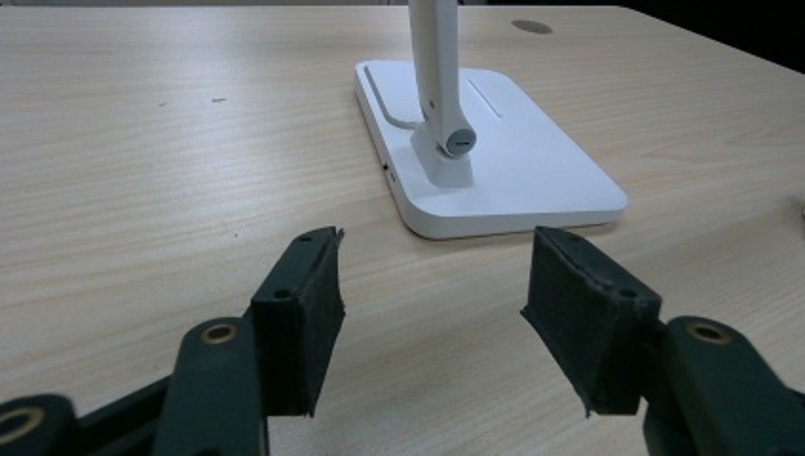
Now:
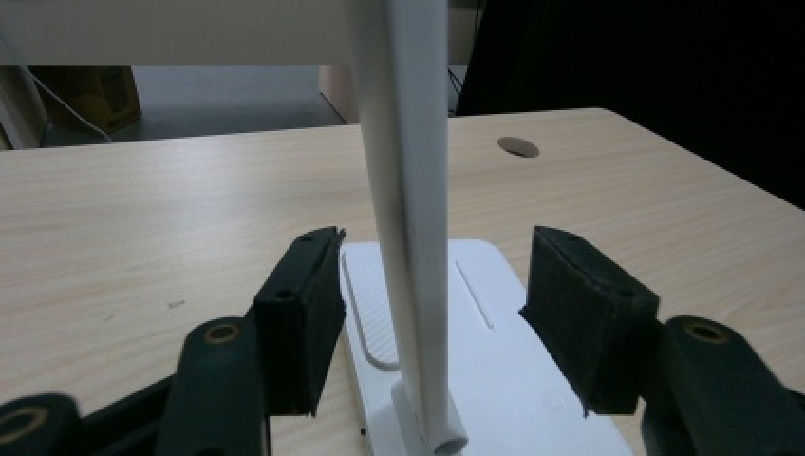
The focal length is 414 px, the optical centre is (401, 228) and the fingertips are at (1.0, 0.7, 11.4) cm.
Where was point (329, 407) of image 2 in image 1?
[352, 156]
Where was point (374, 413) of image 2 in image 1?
[396, 149]
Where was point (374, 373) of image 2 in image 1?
[395, 130]
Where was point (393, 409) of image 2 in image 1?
[412, 148]
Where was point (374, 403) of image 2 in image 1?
[395, 143]
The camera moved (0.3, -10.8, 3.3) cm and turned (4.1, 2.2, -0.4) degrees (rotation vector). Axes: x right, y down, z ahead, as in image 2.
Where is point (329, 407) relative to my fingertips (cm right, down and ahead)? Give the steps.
In image 1: (352, 156)
Lens distortion: small
Without the rotation = (352, 156) rotated by (-4.1, -2.2, 0.4) degrees = (337, 186)
Disparity in y = 186 - 407 = -221 px
Pixels from centre = 186 - 228 = -42 px
Depth = (focal length · move down - pixels from centre · move ahead) / disparity = (414 · (-10.8) - (-42) · 3.3) / (-221) = (-4471.2 - (-138.6)) / (-221) = -4332.6 / (-221) = 19.6 cm
Right of the camera = (x - centre x) · depth / focal length = (329 - 401) · 19.6 / 414 = -3.4 cm
Down from the camera = (y - centre y) · depth / focal length = (407 - 228) · 19.6 / 414 = 8.5 cm
Offset = (right, down, depth) - fingertips = (-3.4, 8.5, 19.6) - (1.0, 0.7, 11.4) = (-4.4, 7.8, 8.2) cm
Would the fingertips close on that exact spot? no
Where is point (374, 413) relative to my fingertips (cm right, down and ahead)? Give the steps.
In image 1: (396, 149)
Lens distortion: small
Without the rotation = (396, 149) rotated by (-4.1, -2.2, 0.4) degrees = (381, 179)
Disparity in y = 179 - 413 = -234 px
Pixels from centre = 179 - 228 = -49 px
Depth = (focal length · move down - pixels from centre · move ahead) / disparity = (414 · (-10.8) - (-49) · 3.3) / (-234) = (-4471.2 - (-161.7)) / (-234) = -4309.5 / (-234) = 18.4 cm
Right of the camera = (x - centre x) · depth / focal length = (374 - 401) · 18.4 / 414 = -1.2 cm
Down from the camera = (y - centre y) · depth / focal length = (413 - 228) · 18.4 / 414 = 8.2 cm
Offset = (right, down, depth) - fingertips = (-1.2, 8.2, 18.4) - (1.0, 0.7, 11.4) = (-2.2, 7.5, 7.0) cm
Would the fingertips close on that exact spot? no
